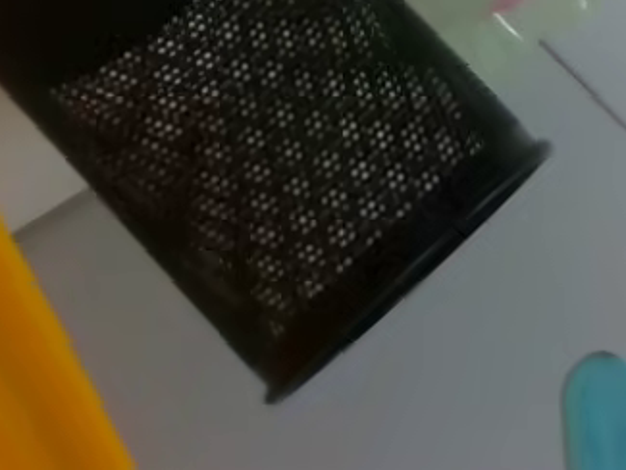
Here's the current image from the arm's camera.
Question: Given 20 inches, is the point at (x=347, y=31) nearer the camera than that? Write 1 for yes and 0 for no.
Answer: 1

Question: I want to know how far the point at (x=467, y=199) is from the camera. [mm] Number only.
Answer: 220

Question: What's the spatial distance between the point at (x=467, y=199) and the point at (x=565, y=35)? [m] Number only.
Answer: 0.344

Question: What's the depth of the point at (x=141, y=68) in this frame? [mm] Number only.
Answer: 235

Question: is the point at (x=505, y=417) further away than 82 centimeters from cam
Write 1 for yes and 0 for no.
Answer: 0

